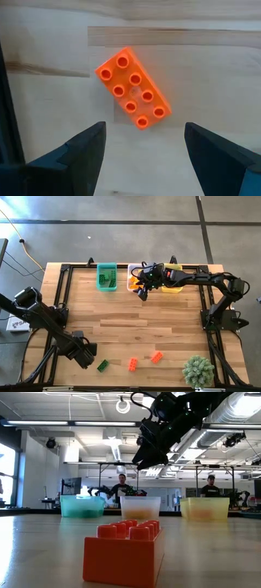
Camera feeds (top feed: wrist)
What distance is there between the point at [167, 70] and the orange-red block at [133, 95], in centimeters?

It's about 3.8 cm.

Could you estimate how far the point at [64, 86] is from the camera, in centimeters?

The camera is 17.0 cm from the point at [64, 86].

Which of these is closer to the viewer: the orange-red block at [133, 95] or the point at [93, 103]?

Should be the orange-red block at [133, 95].

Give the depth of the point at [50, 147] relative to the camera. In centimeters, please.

19.8 cm.

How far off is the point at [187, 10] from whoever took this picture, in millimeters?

135 mm, roughly.

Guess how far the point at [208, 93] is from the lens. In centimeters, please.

Estimated at 15.5 cm.

